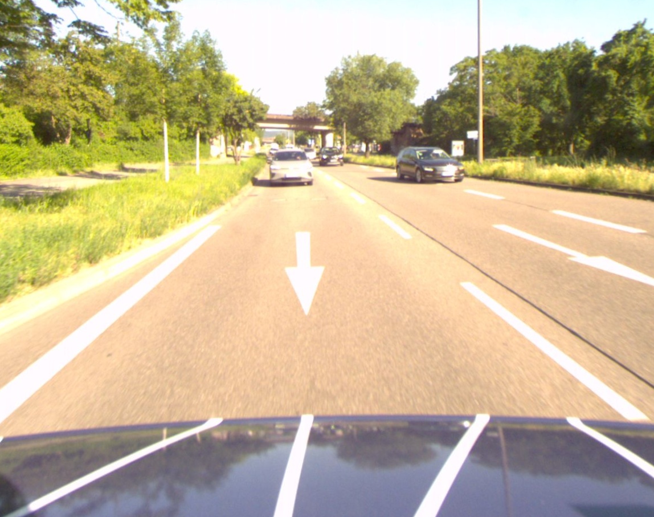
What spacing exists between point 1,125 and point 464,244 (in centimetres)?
2189

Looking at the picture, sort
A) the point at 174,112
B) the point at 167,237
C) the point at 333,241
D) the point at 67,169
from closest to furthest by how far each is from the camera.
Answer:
the point at 167,237 → the point at 333,241 → the point at 174,112 → the point at 67,169

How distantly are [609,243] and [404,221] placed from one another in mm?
4869

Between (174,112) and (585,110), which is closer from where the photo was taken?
(174,112)

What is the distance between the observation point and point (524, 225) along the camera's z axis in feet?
41.5

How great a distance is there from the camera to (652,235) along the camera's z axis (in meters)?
11.0

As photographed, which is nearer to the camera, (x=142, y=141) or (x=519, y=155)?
(x=142, y=141)

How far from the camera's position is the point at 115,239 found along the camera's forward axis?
816cm

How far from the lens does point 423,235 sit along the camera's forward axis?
11507 mm

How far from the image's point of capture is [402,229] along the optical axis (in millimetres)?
12267

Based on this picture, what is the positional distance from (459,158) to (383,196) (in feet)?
158

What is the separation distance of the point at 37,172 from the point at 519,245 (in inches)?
899

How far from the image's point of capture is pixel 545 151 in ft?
228

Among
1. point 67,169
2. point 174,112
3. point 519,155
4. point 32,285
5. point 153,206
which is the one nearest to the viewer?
point 32,285

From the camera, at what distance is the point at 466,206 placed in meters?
17.1

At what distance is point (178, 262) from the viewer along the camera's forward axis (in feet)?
26.5

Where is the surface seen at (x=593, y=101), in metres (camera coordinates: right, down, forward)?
(23.93, -14.15, 45.83)

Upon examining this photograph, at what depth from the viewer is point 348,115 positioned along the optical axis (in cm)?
4536

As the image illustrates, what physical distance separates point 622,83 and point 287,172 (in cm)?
3414

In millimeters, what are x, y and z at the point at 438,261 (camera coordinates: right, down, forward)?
(1833, 7, 8916)

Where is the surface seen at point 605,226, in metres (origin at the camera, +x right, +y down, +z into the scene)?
(6.45, -0.82, 12.42)

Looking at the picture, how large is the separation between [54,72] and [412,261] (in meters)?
28.1
